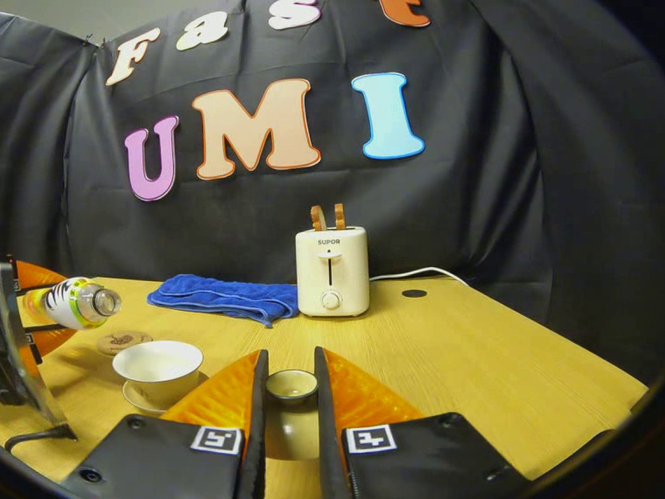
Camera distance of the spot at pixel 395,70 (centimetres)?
69.6 centimetres
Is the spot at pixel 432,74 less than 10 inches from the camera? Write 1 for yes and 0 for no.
0
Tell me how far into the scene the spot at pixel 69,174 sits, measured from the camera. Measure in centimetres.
82.5 centimetres
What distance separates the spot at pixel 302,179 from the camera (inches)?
31.3 inches
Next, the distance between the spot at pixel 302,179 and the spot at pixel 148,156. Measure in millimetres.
629 millimetres
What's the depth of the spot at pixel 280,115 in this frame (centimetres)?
77.1 centimetres
